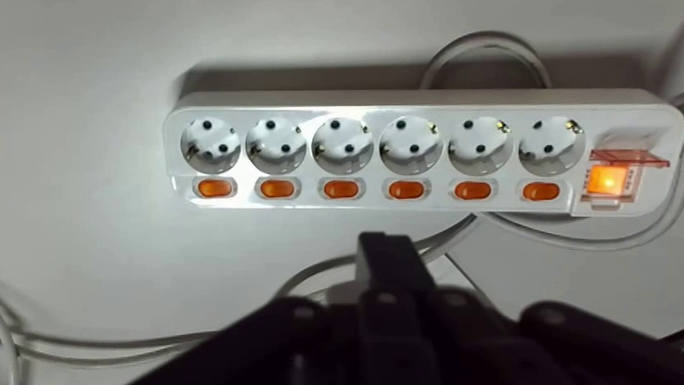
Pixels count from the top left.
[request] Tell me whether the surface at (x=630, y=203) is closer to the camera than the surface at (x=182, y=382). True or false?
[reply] false
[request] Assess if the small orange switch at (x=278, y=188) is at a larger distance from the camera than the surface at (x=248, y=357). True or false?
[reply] true
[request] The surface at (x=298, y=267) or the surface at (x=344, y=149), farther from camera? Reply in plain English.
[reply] From the camera's viewpoint, the farther of the surface at (x=298, y=267) and the surface at (x=344, y=149) is the surface at (x=298, y=267).
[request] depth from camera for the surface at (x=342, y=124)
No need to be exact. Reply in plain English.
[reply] The distance between the lens and the surface at (x=342, y=124) is 15 inches.
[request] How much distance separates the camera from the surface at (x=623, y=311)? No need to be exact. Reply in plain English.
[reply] The range from the camera to the surface at (x=623, y=311) is 20 inches.
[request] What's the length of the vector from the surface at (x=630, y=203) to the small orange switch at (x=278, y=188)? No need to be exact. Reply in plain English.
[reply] Straight-line distance, the surface at (x=630, y=203) to the small orange switch at (x=278, y=188): 9 inches.
